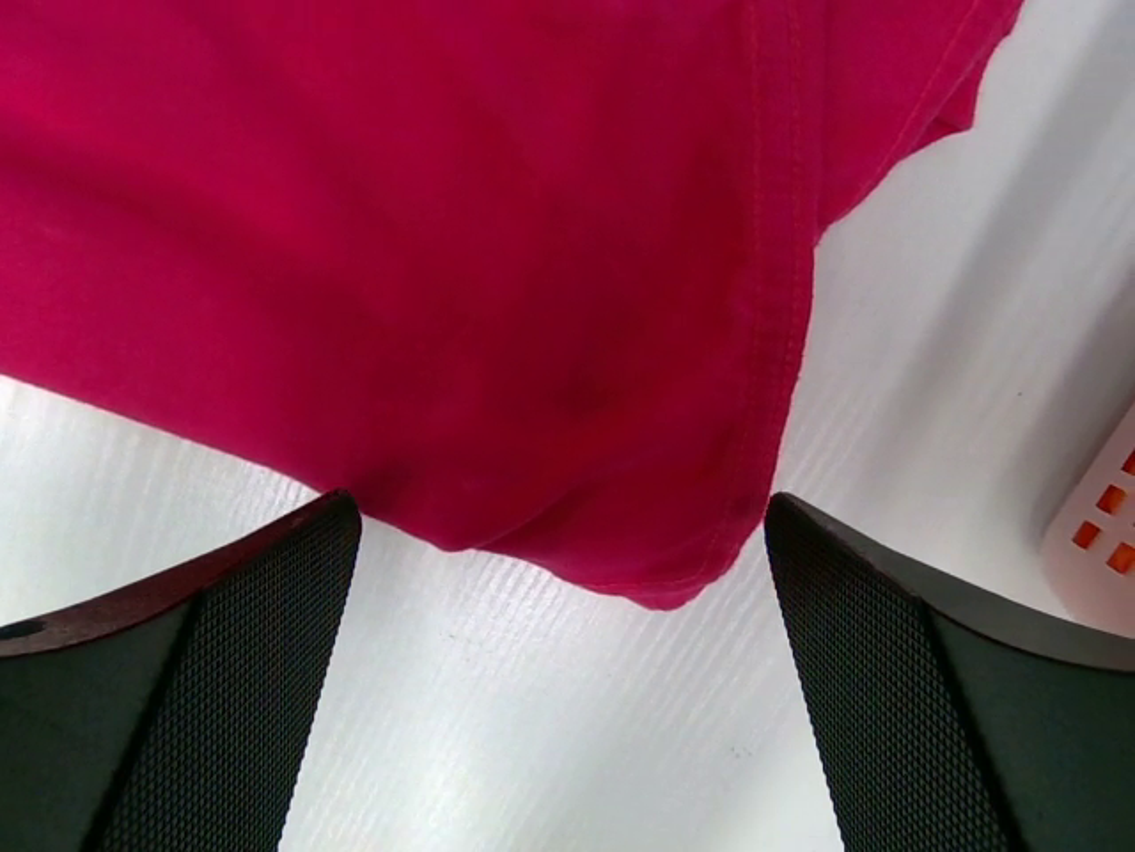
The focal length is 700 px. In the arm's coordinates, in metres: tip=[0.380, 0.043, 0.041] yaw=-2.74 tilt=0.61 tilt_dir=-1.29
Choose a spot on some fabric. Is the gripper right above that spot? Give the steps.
Fabric: at (463, 265)
Where the gripper would land: (557, 509)
Gap right in the image: about -0.019 m
Gap up in the image: about 0.050 m
Image right, in the arm's axes = (cos(yaw), sin(yaw)) = (cos(-2.74), sin(-2.74)) = (-0.920, -0.391)
Image up, in the arm's axes = (-sin(yaw), cos(yaw)) = (0.391, -0.920)
Move = gap right * image right + gap up * image up = -0.019 * (-0.920, -0.391) + 0.050 * (0.391, -0.920) = (0.037, -0.039) m
New position = tip + move = (0.380, 0.043) + (0.037, -0.039) = (0.417, 0.004) m
Distance to move = sqrt(0.037^2 + (-0.039)^2) = 0.054 m
Lined up (within 0.02 m)? 0.054 >= 0.02, so no
